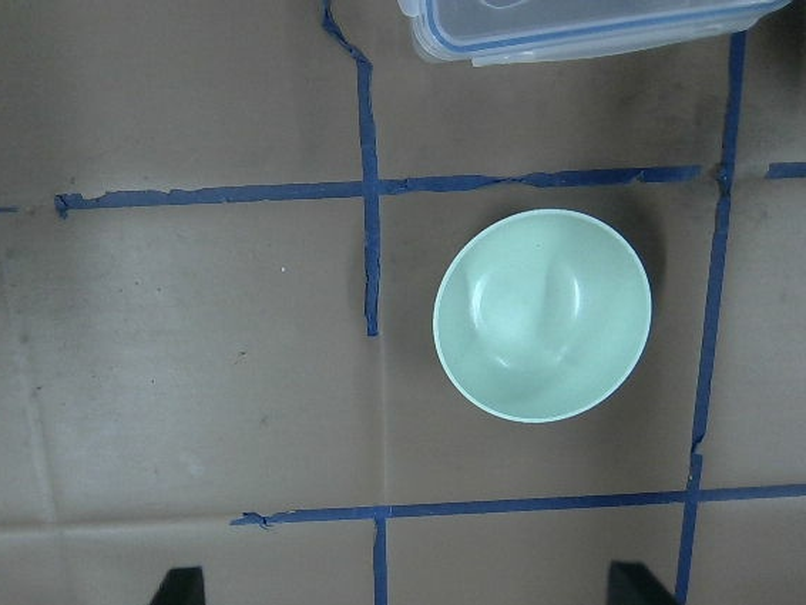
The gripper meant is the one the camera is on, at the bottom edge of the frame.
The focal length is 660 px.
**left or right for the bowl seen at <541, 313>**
Right.

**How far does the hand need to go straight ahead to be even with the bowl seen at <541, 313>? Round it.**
0.30 m.

